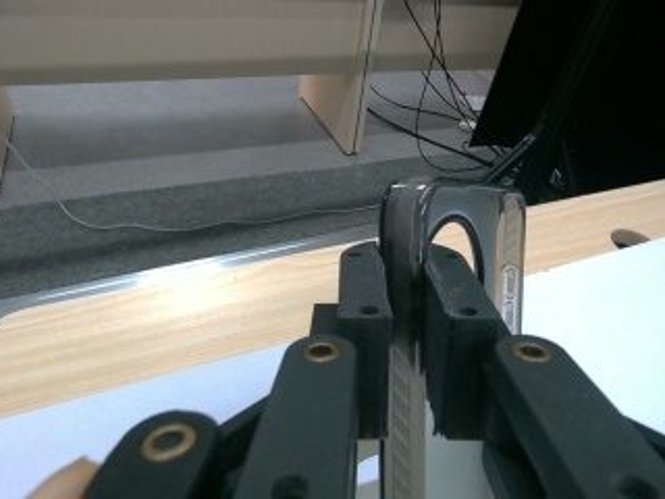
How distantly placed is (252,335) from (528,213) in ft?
1.039

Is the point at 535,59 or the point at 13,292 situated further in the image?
the point at 535,59

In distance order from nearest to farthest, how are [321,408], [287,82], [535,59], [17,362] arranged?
[321,408]
[17,362]
[535,59]
[287,82]

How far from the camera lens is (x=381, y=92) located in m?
2.245

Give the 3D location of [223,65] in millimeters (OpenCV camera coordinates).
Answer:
(-338, -574, 1426)

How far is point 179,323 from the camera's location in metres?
0.323

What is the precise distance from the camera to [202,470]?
5.3 cm

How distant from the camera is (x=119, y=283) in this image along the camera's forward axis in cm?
120.0

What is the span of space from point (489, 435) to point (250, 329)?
10.41 inches

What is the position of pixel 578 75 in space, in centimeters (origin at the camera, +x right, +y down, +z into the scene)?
(70.0, -49.4, 123.3)

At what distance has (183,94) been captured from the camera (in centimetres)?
206.9

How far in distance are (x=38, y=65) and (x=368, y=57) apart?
0.968 meters

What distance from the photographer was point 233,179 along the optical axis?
1.603 metres

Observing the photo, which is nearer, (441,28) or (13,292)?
(13,292)

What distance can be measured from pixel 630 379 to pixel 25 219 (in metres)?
1.550

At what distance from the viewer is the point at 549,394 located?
6.0cm

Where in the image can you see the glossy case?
[456,223]

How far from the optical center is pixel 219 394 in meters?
0.259
